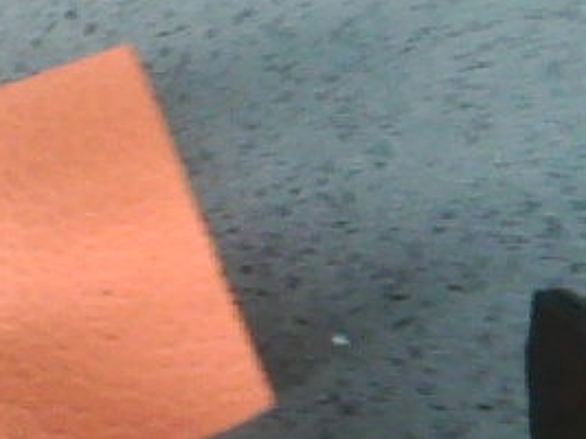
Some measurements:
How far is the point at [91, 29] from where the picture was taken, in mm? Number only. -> 227
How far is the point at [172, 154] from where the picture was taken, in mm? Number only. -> 160
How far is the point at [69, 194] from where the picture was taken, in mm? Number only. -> 155
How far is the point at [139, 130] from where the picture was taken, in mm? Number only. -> 160
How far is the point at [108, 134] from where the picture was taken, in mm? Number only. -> 159
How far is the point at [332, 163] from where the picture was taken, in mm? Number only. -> 230
